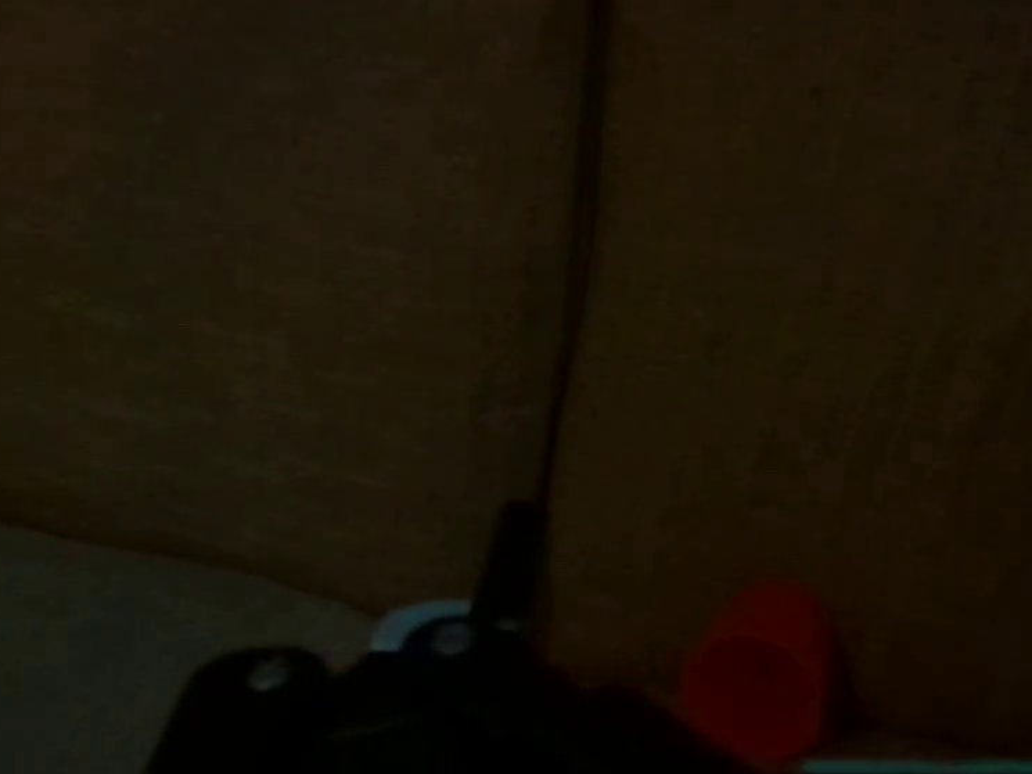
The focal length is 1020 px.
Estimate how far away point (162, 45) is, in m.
0.611
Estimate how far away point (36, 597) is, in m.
0.662
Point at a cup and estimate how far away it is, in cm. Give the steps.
Position in the image: (762, 673)
Opposite edges: (709, 629), (835, 721)
Span in the image = √((835 − 709)² + (721 − 629)²) = 156 px
Real span ≈ 8.9 cm
Depth = focal length × real span ÷ span in the image = 1020 × 8.9 ÷ 156 = 58.2 cm
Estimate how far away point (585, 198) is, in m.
0.576
